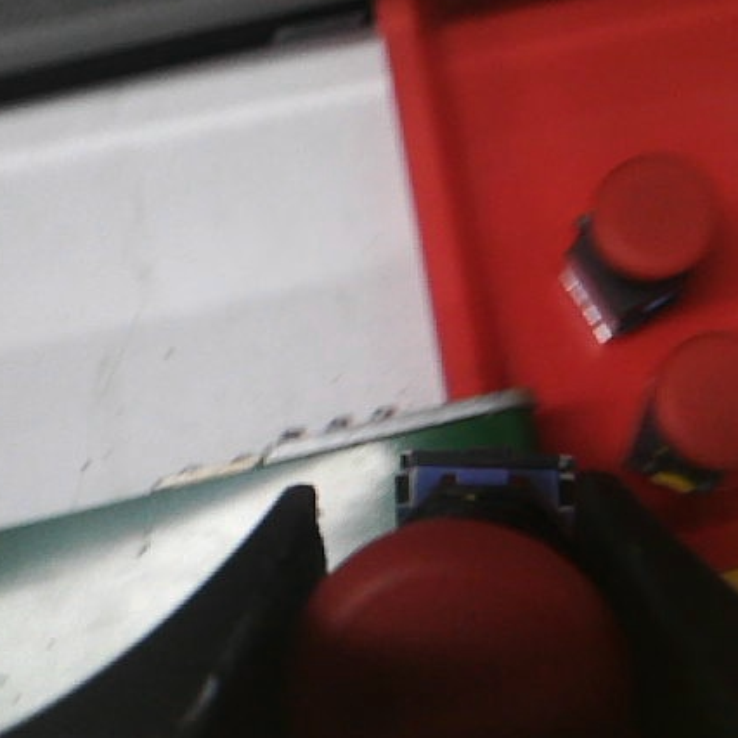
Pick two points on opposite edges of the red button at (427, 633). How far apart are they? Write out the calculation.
Actual size ≈ 3.1 cm
Edge pixels: (305, 633), (619, 633)
Apparent size = 619 − 305 = 314 px
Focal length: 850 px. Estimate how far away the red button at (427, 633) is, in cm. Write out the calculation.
Distance = focal length × actual size ÷ apparent size = 850 × 3.1 ÷ 314 = 8.4 cm
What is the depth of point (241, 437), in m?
0.314
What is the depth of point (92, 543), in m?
0.240
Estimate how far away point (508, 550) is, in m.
0.086
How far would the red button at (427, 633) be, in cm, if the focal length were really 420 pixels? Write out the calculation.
Distance = focal length × actual size ÷ apparent size = 420 × 3.1 ÷ 314 = 4.1 cm
